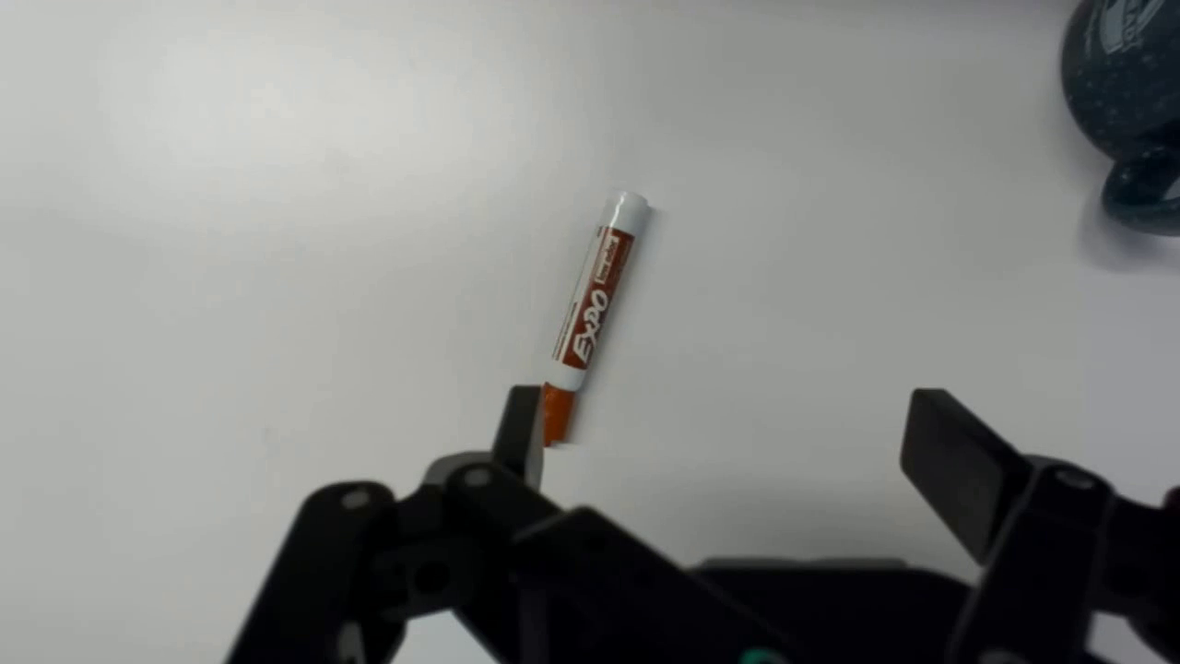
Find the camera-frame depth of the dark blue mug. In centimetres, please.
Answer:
26.6 cm from the camera.
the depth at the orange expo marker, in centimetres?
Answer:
It's 30.7 cm away.
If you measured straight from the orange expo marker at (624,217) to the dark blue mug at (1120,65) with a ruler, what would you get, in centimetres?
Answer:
I get 20.4 cm.
